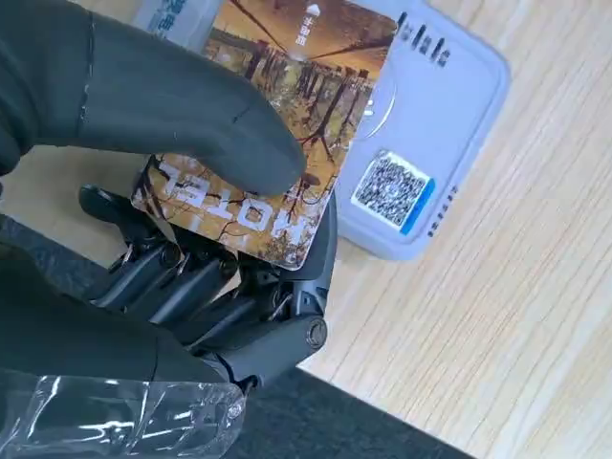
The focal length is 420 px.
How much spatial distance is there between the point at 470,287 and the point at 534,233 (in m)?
0.04

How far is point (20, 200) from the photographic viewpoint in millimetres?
154

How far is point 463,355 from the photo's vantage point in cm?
19.3

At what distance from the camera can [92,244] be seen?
161 mm

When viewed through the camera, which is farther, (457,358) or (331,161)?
(457,358)

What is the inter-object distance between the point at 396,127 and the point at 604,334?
0.15 metres

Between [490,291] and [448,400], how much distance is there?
0.181 feet

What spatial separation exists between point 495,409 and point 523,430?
20mm

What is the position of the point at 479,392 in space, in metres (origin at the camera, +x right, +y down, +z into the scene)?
(0.082, 0.077, 0.197)

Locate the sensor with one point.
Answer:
(418, 143)

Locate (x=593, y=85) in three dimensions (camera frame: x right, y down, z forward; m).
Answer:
(0.122, -0.061, 0.181)

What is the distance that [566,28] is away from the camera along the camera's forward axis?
0.573 ft

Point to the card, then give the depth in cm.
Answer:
(324,107), 11.8 cm

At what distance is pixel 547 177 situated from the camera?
0.18 metres

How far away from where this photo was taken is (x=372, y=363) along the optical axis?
7.31 inches

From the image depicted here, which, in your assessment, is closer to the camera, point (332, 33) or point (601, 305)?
point (332, 33)

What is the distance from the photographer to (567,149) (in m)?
0.18

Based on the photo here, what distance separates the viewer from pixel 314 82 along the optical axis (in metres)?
0.12
